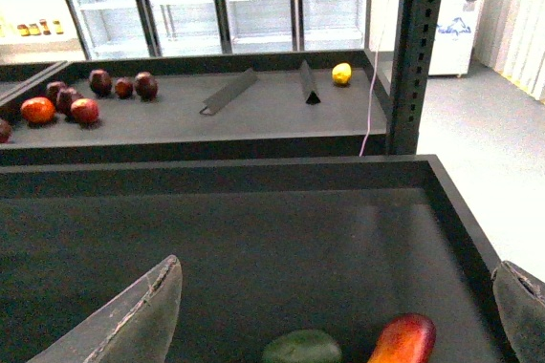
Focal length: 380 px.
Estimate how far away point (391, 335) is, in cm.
47.6
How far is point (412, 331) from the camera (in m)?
0.47
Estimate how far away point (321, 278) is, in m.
0.63
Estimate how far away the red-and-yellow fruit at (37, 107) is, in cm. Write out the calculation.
Actual size ≈ 7.8 cm
Endpoints: (37, 97), (37, 123)
Apparent size = 123 - 97 = 26 px
Depth = focal length × actual size / apparent size = 380 × 7.8 / 26 = 114.0 cm
